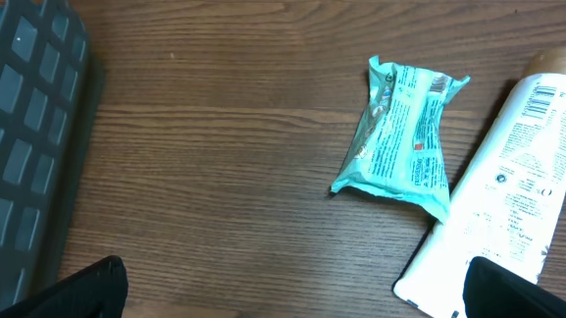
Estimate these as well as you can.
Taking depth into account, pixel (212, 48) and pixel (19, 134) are 17.1 centimeters apart.
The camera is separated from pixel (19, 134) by 19.2 centimeters.
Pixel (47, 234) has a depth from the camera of 22.7 centimeters.
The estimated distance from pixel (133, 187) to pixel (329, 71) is 19.3 centimeters.
